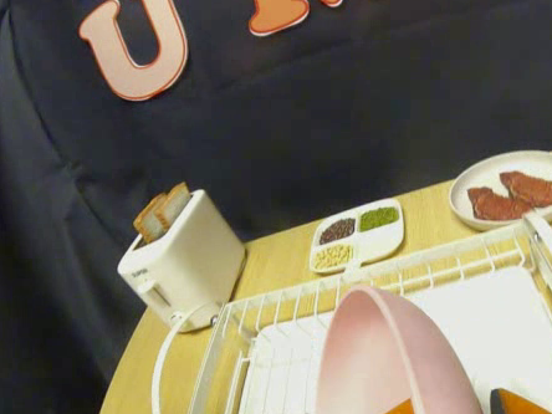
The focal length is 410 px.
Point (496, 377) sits 27.1 cm from the camera.
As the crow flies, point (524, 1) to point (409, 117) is 30.7 cm.
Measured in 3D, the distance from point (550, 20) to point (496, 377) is 62.9 cm.
